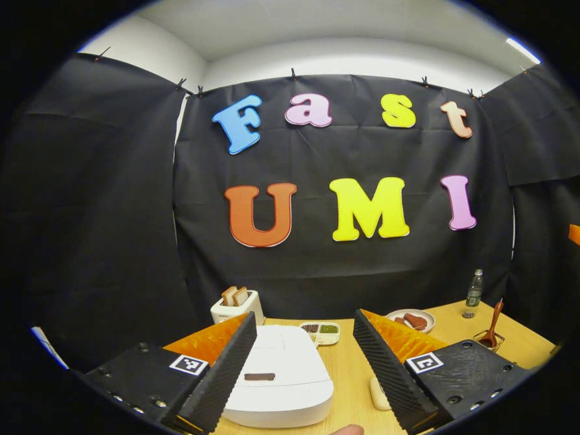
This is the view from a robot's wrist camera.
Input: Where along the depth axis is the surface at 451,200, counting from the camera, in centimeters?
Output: It's roughly 76.4 cm from the lens.
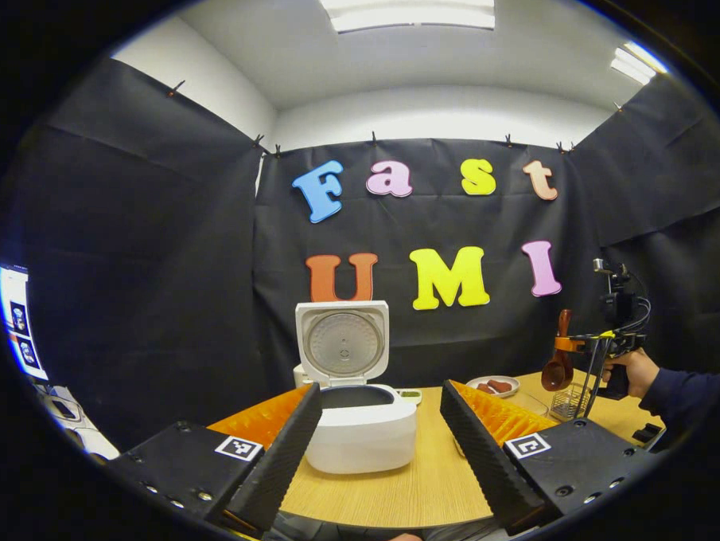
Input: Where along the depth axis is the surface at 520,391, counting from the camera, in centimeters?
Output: It's roughly 66.5 cm from the lens.
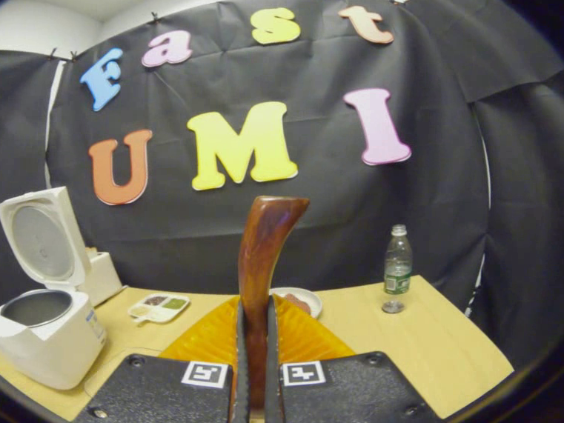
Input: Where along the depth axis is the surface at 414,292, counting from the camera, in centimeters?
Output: It's roughly 53.1 cm from the lens.
